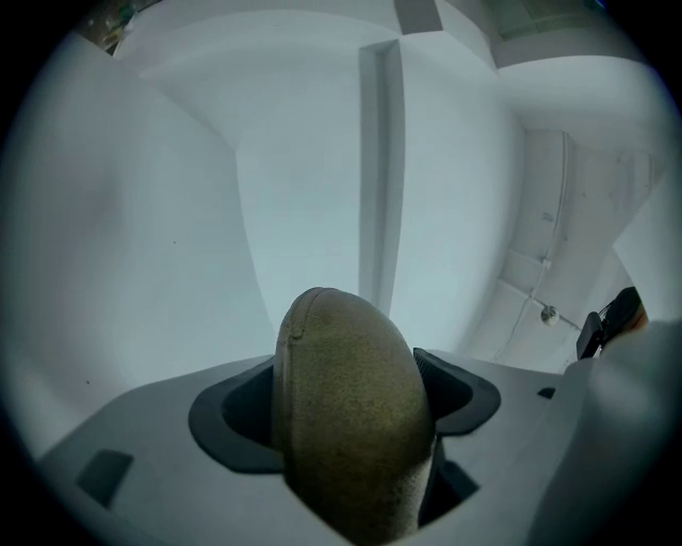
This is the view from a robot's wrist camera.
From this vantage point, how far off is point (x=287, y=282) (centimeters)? 85.4
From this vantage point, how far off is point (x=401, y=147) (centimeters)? 61.5
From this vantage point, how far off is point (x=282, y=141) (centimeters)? 56.3
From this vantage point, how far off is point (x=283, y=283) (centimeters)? 85.1
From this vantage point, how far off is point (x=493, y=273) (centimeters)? 135.7
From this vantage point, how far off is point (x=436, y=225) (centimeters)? 83.4
